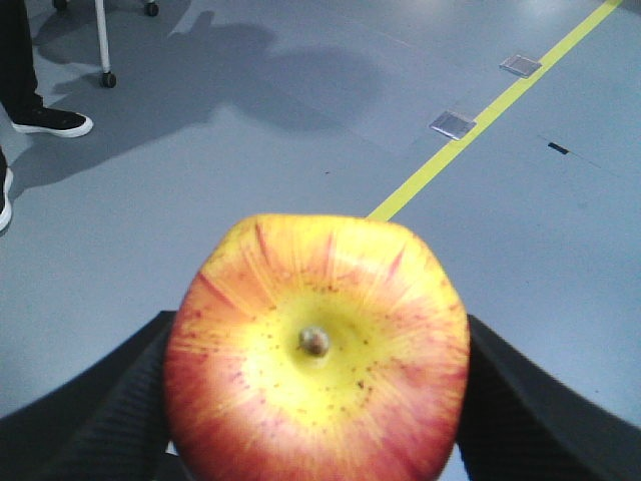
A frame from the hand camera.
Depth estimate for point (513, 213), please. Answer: 1.48m
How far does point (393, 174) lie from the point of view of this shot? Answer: 1.59m
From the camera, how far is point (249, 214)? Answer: 1.50m
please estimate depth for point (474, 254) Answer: 1.39m
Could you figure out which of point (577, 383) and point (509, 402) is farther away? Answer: Point (577, 383)
